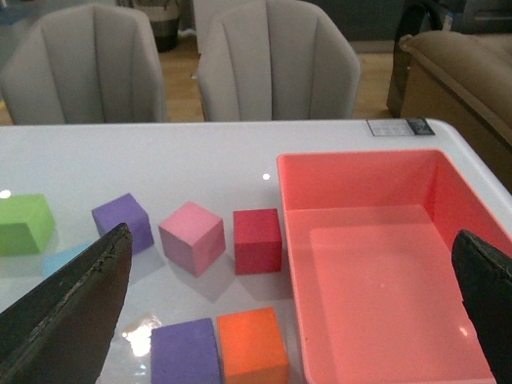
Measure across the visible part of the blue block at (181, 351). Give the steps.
Real size ≈ 6.2 cm
Edge pixels: (151, 351), (217, 351)
Size in the image = 217 − 151 = 66 px
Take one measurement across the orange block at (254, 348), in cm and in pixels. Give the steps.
Real size ≈ 5.9 cm
Edge pixels: (222, 353), (283, 344)
Size in the image = √((283 − 222)² + (353 − 344)²) = 62 px
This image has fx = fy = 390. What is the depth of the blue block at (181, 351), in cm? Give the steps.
Depth = focal length × real size / size in the image = 390 × 6.2 / 66 = 36.6 cm
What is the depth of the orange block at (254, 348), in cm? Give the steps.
Depth = focal length × real size / size in the image = 390 × 5.9 / 62 = 37.1 cm
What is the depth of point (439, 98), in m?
1.496
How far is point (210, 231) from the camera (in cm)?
51.0
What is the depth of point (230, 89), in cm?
110.6
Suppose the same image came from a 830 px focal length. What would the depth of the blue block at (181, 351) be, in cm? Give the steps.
Depth = focal length × real size / size in the image = 830 × 6.2 / 66 = 78.0 cm
